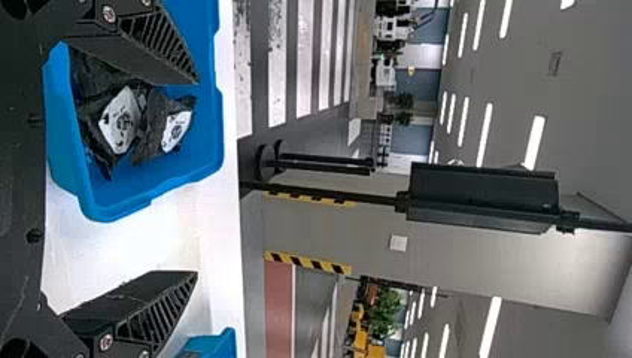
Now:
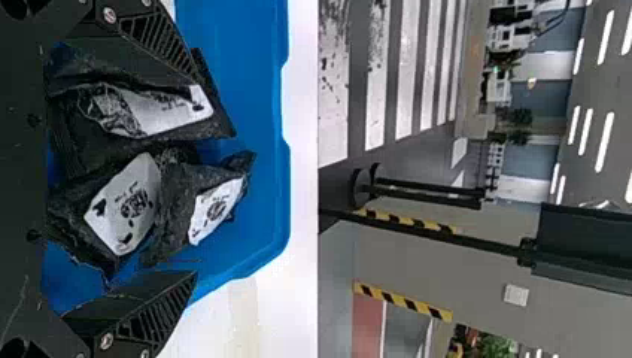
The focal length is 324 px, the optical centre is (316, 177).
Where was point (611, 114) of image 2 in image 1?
[467, 98]
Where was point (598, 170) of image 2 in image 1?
[460, 145]
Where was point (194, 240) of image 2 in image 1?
[165, 150]
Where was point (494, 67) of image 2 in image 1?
[381, 55]
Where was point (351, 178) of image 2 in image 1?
[256, 153]
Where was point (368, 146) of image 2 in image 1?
[272, 123]
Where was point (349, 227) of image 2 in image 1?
[257, 200]
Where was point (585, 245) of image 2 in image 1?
[439, 192]
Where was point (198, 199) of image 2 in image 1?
[168, 118]
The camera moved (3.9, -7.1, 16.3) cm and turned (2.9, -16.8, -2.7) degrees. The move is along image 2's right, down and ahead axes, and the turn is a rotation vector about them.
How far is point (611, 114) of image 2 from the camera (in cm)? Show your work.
Match in image 1: (467, 98)
Lens distortion: small
With the camera's turn undone = (467, 98) rotated by (-2.9, 16.8, 2.7) degrees = (607, 111)
Shift in x = 607 − 611 = -4 px, too small to triangulate
Estimated depth ≈ 619.4 cm
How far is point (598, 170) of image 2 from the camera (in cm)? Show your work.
Match in image 1: (460, 145)
Lens distortion: small
With the camera's turn undone = (460, 145) rotated by (-2.9, 16.8, 2.7) degrees = (596, 167)
Shift in y = 167 − 170 = -3 px, too small to triangulate
Estimated depth ≈ 639.3 cm
